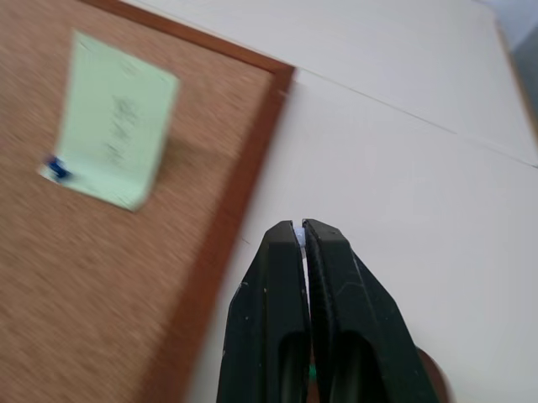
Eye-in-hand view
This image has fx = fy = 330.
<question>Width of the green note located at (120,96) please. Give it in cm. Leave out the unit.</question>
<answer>5.0</answer>
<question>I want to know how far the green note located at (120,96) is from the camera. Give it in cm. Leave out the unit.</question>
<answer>15.5</answer>
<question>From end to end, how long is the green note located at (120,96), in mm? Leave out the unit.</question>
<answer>71</answer>
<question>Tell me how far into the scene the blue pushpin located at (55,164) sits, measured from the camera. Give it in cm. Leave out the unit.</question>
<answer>16.3</answer>
